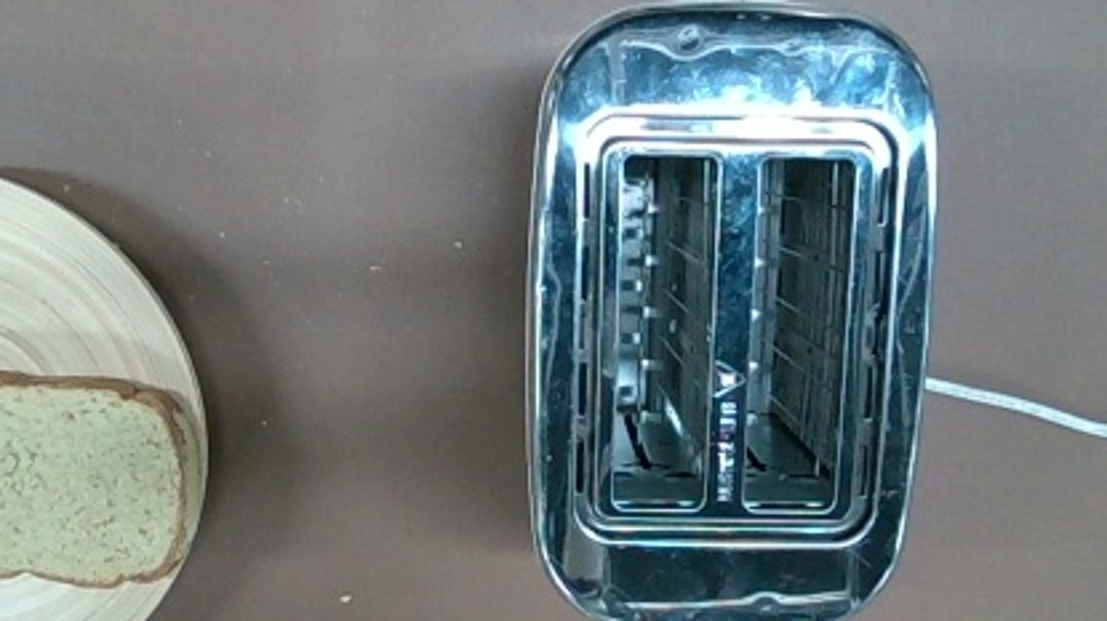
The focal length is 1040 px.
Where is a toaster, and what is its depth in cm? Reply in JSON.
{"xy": [734, 350], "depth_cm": 39.9}
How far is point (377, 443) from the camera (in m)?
0.591
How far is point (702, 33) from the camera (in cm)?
38.1
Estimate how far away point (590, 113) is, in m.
0.383
